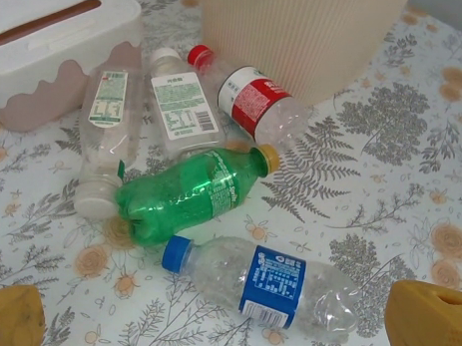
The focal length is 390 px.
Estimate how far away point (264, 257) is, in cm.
31.0
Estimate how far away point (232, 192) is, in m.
0.353
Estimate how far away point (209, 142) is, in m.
0.398
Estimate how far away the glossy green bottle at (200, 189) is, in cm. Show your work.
Real span ≈ 5.7 cm
Opposite edges: (186, 159), (214, 216)
Span in pixels = √((214 - 186)² + (216 - 159)²) = 64 px
Depth = focal length × real span / span in pixels = 390 × 5.7 / 64 = 34.7 cm
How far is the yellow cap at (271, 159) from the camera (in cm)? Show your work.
Real span ≈ 2.7 cm
Opposite edges: (266, 145), (276, 170)
Span in pixels = √((276 - 266)² + (170 - 145)²) = 27 px
Depth = focal length × real span / span in pixels = 390 × 2.7 / 27 = 39.0 cm
